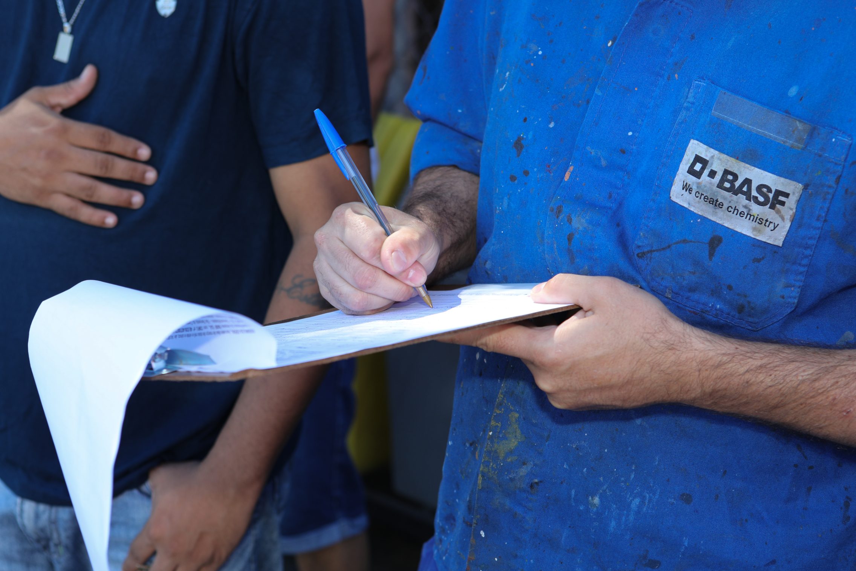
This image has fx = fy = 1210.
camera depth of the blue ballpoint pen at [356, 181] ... 0.839 m
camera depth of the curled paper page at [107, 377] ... 0.689 m
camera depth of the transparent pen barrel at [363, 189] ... 0.837 m
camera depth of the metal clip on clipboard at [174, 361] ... 0.711 m
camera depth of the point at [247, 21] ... 0.986 m
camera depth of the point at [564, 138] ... 0.864 m
